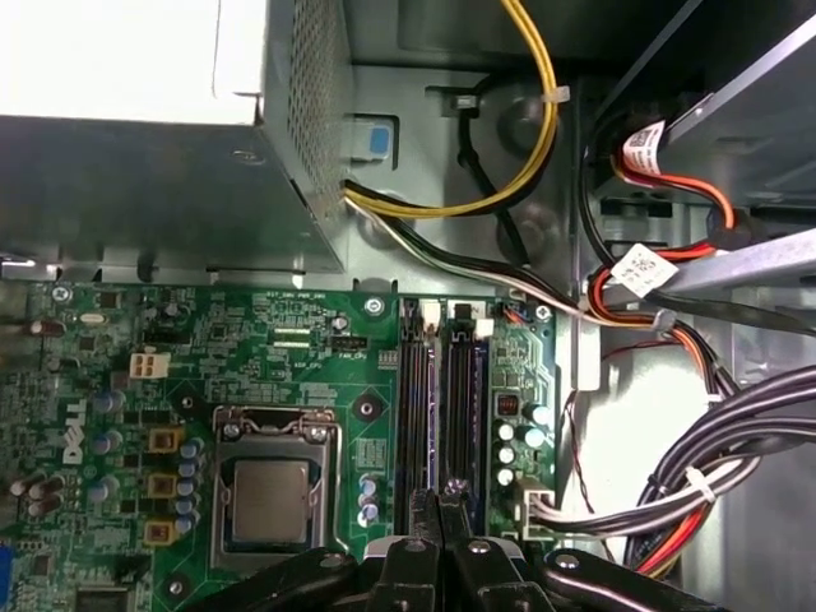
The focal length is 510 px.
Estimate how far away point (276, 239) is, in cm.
15.9
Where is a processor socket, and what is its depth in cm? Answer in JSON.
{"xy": [273, 497], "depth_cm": 20.4}
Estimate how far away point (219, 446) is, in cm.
20.7
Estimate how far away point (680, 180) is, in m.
0.16
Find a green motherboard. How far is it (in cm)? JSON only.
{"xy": [128, 334], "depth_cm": 21.2}
